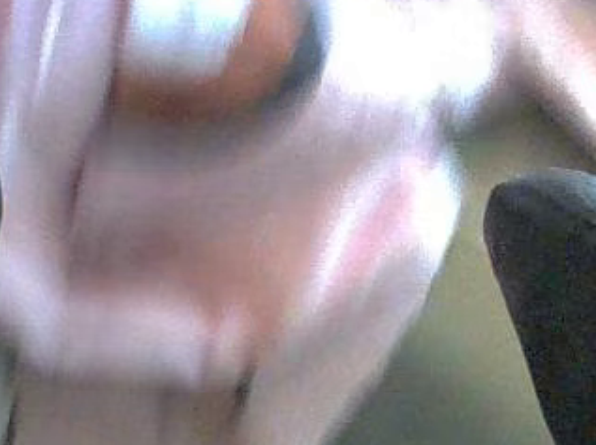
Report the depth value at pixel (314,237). Approx. 0.215m.
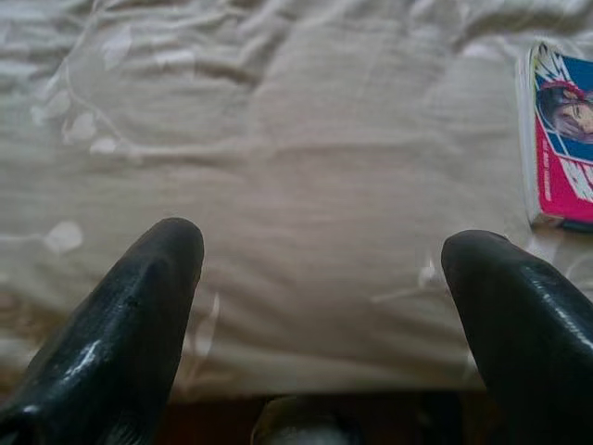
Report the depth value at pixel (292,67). Approx. 0.282m.
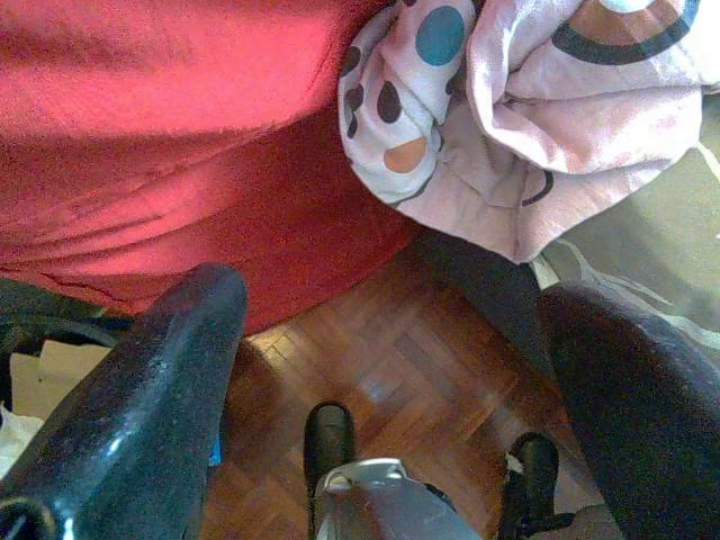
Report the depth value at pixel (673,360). Approx. 0.067m.
